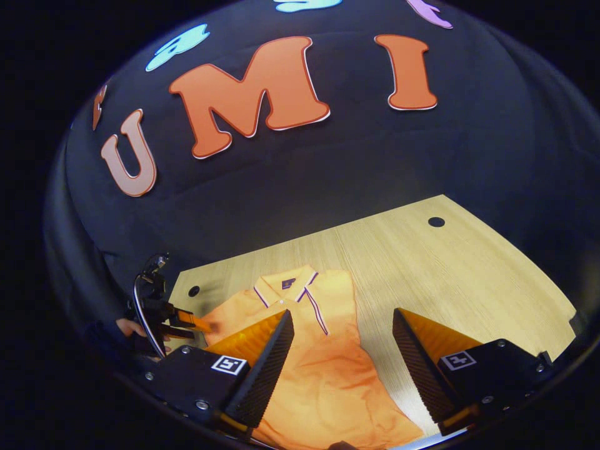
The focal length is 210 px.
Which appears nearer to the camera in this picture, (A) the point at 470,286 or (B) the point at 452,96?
(A) the point at 470,286

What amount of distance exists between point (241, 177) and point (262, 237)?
0.796ft

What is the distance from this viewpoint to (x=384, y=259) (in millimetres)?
466

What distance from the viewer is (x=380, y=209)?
2.058 feet

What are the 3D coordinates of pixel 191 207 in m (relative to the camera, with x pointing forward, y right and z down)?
(0.560, -0.341, -0.061)

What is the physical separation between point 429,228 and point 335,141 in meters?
0.39

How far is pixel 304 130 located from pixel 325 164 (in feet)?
0.39

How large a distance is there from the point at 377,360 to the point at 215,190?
1.948 feet

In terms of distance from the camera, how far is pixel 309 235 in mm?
668

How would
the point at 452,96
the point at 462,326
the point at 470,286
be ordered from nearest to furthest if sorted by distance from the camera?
1. the point at 462,326
2. the point at 470,286
3. the point at 452,96

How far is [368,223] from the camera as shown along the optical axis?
62.1 cm

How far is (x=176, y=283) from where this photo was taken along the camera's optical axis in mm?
659

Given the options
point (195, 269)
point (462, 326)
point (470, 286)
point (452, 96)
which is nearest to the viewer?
point (462, 326)

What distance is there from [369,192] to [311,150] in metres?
0.24

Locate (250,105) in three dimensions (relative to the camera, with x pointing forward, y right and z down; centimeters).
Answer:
(37.9, -12.8, -31.0)

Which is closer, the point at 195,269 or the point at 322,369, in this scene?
the point at 322,369

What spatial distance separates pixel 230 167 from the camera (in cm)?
48.8

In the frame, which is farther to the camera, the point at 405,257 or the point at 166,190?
the point at 166,190

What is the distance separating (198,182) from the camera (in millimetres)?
505

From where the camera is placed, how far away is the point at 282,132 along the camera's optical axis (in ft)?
1.43

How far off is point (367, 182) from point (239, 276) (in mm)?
506

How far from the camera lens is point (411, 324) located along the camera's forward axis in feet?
0.33

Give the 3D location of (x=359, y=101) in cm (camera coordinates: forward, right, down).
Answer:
(38.5, 12.7, -34.3)
